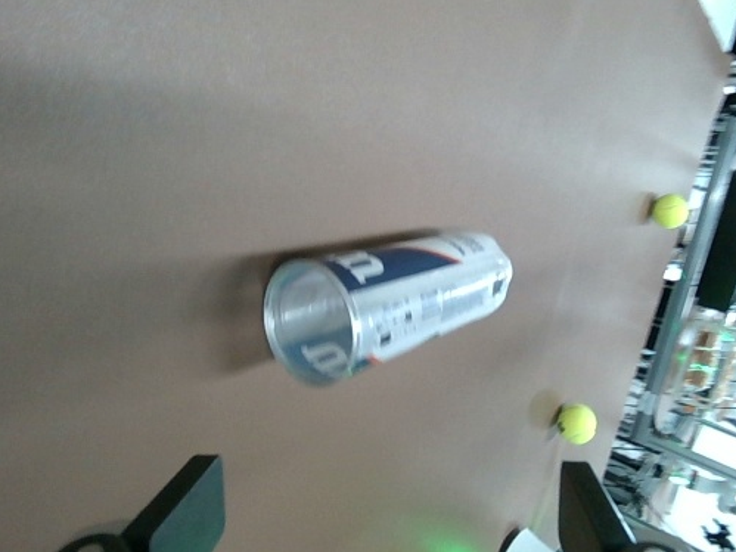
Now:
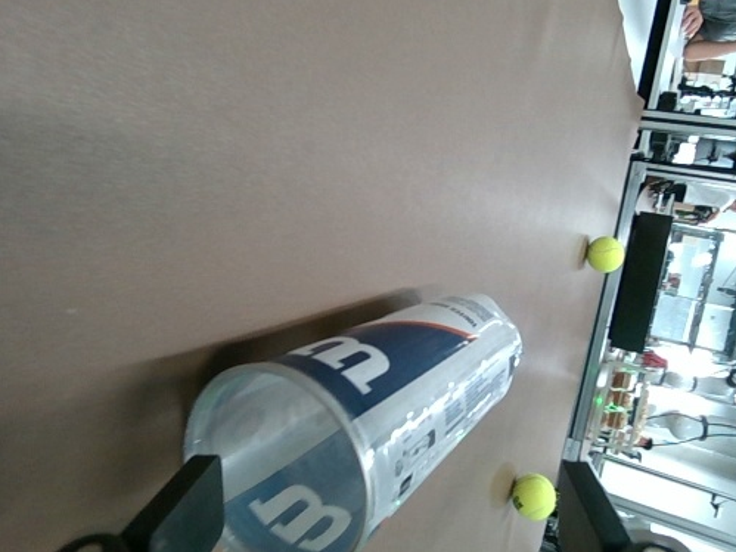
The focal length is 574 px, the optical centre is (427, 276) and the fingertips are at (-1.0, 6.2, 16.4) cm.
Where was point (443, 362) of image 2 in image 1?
[425, 273]
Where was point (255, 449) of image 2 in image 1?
[308, 314]
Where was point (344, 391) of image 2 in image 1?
[349, 281]
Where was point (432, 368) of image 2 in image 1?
[416, 276]
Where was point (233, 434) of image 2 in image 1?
[294, 303]
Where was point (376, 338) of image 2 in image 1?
[383, 253]
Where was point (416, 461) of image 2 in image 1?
[394, 328]
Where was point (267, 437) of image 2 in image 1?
[315, 310]
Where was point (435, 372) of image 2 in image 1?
[418, 279]
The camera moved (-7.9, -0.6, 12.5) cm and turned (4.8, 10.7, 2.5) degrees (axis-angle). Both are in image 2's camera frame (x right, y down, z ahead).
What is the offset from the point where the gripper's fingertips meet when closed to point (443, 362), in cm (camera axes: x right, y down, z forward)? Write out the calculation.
Match in image 1: (425, 273)
Lens distortion: small
Corrected for the turn = (425, 273) rotated by (-4.8, -10.7, -2.5) degrees = (317, 324)
Parallax in x = 317 - 443 = -126 px
Pixels from centre = 317 - 427 = -110 px
Depth = (focal length * move right - pixels from centre * move ahead) / parallax = (574 * (-7.9) - (-110) * 12.5) / (-126) = (-4534.6 - (-1375)) / (-126) = -3159.6 / (-126) = 25.1 cm
Right of the camera = (x - centre x) * depth / focal length = (443 - 427) * 25.1 / 574 = 0.7 cm
Down from the camera = (y - centre y) * depth / focal length = (362 - 276) * 25.1 / 574 = 3.8 cm
From the fingertips = (right, down, depth) - fingertips = (0.7, 3.8, 25.1) - (-1.0, 6.2, 16.4) = (1.7, -2.4, 8.7) cm
Between the fingers? no
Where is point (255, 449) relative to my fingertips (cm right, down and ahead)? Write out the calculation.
Match in image 1: (308, 314)
Lens distortion: small
Corrected for the turn = (308, 314) rotated by (-4.8, -10.7, -2.5) degrees = (191, 375)
Parallax in y = 375 - 449 = -74 px
Pixels from centre = 375 - 276 = 99 px
Depth = (focal length * move down - pixels from centre * move ahead) / parallax = (574 * (-0.6) - 99 * 12.5) / (-74) = (-344.4 - 1237.5) / (-74) = -1581.9 / (-74) = 21.4 cm
Right of the camera = (x - centre x) * depth / focal length = (255 - 427) * 21.4 / 574 = -6.4 cm
Down from the camera = (y - centre y) * depth / focal length = (449 - 276) * 21.4 / 574 = 6.4 cm
From the fingertips = (right, down, depth) - fingertips = (-6.4, 6.4, 21.4) - (-1.0, 6.2, 16.4) = (-5.4, 0.2, 5.0) cm
Between the fingers? no
